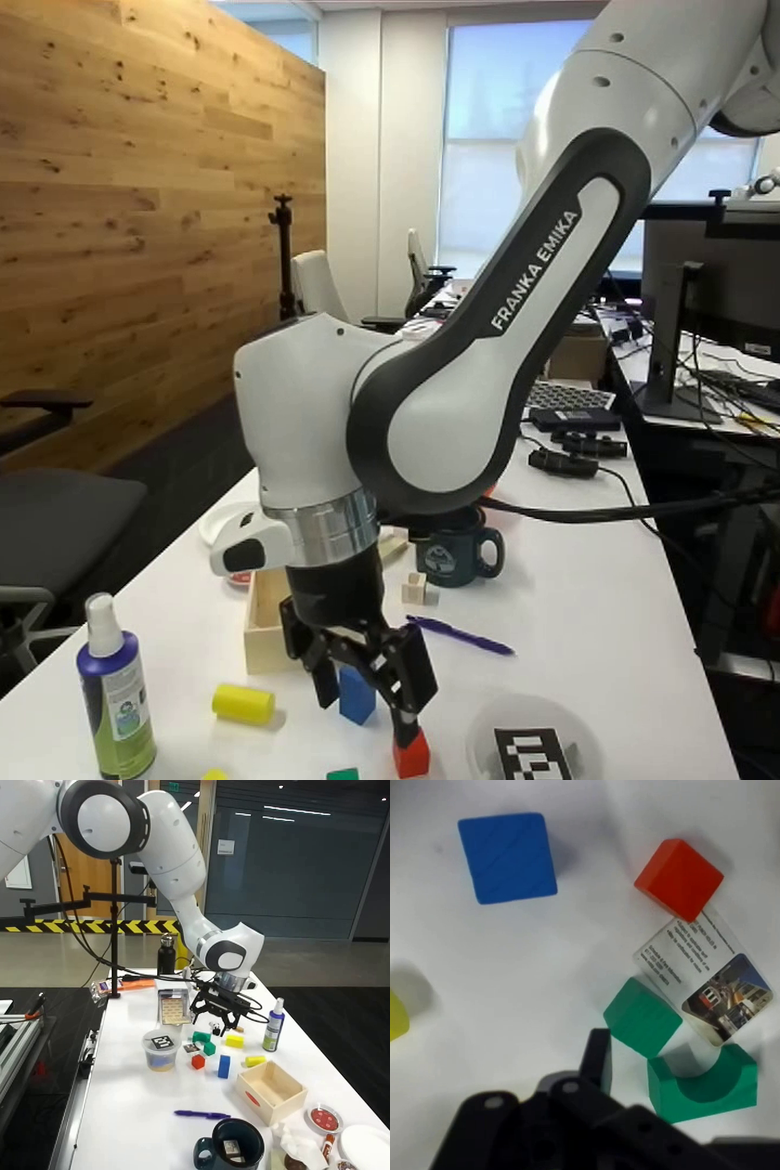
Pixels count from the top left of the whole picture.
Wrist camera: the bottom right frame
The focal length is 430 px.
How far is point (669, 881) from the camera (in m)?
0.20
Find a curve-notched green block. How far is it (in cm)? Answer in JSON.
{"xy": [705, 1092], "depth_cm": 25.7}
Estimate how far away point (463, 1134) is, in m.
0.10
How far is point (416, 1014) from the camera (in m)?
0.23
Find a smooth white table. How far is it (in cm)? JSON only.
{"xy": [515, 967], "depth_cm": 22.9}
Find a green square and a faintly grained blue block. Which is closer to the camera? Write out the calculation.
Green square: at (642, 1018), depth ≈ 22.3 cm
Faintly grained blue block: at (509, 859), depth ≈ 15.9 cm
Comparison: 15.9 < 22.3
Closer: faintly grained blue block
